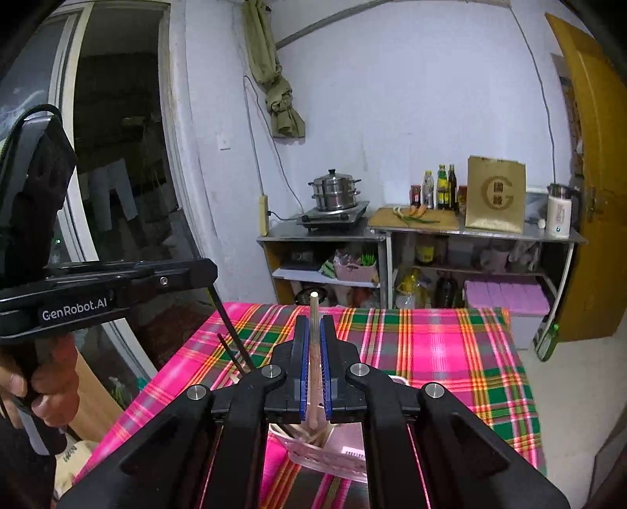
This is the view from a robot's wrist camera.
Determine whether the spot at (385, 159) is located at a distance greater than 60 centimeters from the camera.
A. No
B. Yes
B. Yes
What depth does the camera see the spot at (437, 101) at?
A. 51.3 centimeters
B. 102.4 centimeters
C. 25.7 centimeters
B. 102.4 centimeters
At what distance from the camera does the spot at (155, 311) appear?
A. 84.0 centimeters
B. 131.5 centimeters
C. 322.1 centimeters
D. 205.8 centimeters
D. 205.8 centimeters
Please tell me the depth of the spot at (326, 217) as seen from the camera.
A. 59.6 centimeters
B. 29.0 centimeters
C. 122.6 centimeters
C. 122.6 centimeters
